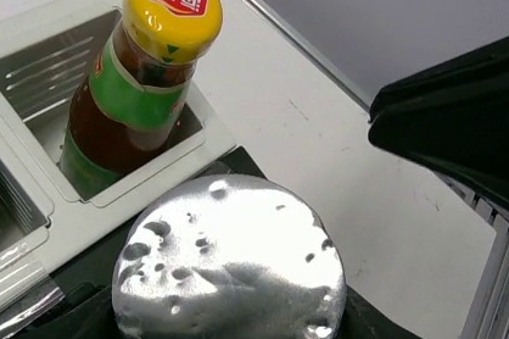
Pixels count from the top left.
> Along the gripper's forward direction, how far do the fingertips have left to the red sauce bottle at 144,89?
8.0cm
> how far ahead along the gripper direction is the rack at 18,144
8.2cm
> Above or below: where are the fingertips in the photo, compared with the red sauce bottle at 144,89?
below
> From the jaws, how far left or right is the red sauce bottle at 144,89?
left 3.6cm
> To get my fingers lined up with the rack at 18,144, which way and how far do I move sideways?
left 9.7cm
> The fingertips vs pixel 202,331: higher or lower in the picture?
higher
